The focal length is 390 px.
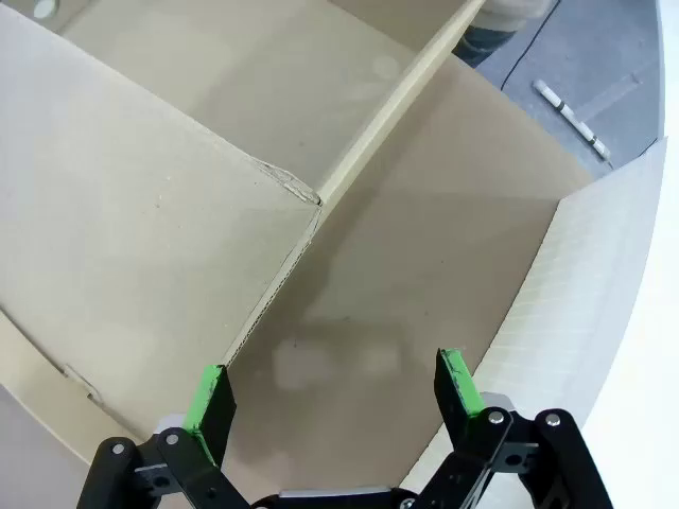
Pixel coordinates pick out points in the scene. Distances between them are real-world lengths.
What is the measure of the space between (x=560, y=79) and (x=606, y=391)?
3.883 ft

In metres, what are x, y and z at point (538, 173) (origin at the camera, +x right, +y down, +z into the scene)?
(0.158, -0.072, 0.264)

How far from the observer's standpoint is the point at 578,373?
0.428 ft

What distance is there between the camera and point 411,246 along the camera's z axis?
256 millimetres

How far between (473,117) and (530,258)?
0.12m

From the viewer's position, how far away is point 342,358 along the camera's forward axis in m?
0.24

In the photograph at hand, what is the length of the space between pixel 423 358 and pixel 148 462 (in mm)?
189

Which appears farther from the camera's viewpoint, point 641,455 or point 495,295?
point 495,295

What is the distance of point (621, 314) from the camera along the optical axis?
12.1cm

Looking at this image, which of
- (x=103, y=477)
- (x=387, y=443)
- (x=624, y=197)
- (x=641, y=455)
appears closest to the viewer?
(x=103, y=477)

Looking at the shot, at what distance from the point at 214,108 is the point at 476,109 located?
199mm

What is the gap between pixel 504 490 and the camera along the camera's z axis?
0.13 m

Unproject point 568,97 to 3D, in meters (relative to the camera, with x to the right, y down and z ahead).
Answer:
(0.698, -0.506, 0.922)

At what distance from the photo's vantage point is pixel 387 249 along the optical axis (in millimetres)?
256

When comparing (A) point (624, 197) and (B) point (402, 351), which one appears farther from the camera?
(B) point (402, 351)

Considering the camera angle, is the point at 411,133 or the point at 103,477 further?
the point at 411,133

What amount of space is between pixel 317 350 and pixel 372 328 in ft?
0.12

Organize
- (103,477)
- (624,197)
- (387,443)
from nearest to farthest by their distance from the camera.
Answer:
1. (103,477)
2. (624,197)
3. (387,443)

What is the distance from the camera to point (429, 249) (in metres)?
0.26

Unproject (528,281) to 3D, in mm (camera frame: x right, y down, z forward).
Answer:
(132, 10, 239)

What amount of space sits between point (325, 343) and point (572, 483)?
0.618 ft

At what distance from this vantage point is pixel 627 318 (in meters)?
0.12

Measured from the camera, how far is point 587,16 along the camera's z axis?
990mm
